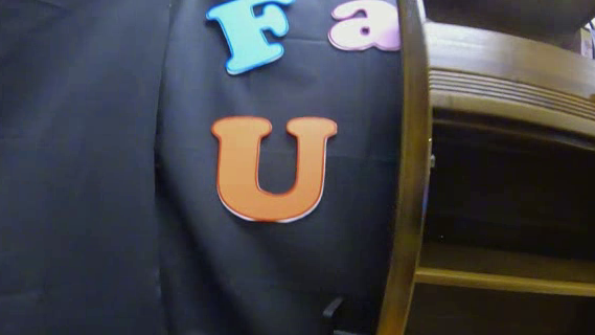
[request] Work out how far the point at (x=461, y=102) is from the camera's viewpoint.
a: 76.4cm
b: 34.8cm
[reply] b: 34.8cm
[request] Say how far the point at (x=14, y=318) is from the point at (x=517, y=97).
a: 86.3cm
b: 29.2cm
c: 17.0cm
d: 50.2cm
[reply] a: 86.3cm
[request] Give me the range from the camera to the point at (x=230, y=105).
a: 82.1cm
b: 47.6cm
c: 141.5cm
d: 27.6cm
[reply] a: 82.1cm
[request] Where along the depth axis is the point at (x=251, y=280), counting from the camera?
a: 115.9cm
b: 79.9cm
[reply] b: 79.9cm
[request] Check whether the distance from the camera to the point at (x=517, y=97) exceeds 20cm.
a: No
b: Yes
[reply] b: Yes
[request] Say the depth of the point at (x=279, y=239).
a: 152.7cm
b: 79.7cm
c: 41.6cm
[reply] b: 79.7cm
